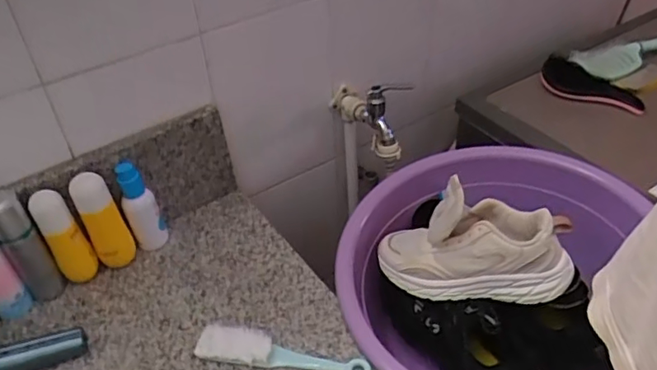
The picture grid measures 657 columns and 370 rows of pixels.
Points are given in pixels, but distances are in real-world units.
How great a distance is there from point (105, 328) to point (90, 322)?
35 millimetres

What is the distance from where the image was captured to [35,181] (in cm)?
70.5

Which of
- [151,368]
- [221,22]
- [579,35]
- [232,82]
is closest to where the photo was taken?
[151,368]

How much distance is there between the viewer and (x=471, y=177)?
0.860m

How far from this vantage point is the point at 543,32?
1172mm

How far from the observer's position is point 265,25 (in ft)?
2.718

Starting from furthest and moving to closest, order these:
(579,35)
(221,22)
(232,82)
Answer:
(579,35) > (232,82) > (221,22)

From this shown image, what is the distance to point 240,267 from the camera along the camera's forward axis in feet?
2.560

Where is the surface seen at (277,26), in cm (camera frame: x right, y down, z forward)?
(-7.7, -23.7, 85.0)

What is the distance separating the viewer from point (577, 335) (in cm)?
72.2

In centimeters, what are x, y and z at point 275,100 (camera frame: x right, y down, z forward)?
(-10.1, -16.1, 108.8)

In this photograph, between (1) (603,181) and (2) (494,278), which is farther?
(1) (603,181)

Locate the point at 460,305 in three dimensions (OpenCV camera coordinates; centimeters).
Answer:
(17.2, 15.7, 74.0)

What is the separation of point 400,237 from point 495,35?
21.33 inches

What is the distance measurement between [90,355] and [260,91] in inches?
21.07

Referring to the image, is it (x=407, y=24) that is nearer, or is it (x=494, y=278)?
(x=494, y=278)

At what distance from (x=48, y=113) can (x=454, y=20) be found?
2.512 ft

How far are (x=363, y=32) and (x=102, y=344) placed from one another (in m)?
0.679

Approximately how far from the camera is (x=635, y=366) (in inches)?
14.40

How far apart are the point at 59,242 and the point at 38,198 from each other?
63mm

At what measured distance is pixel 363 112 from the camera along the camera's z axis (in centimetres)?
90.5

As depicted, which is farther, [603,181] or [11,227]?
[603,181]

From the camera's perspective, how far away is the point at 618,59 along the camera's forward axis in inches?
40.27
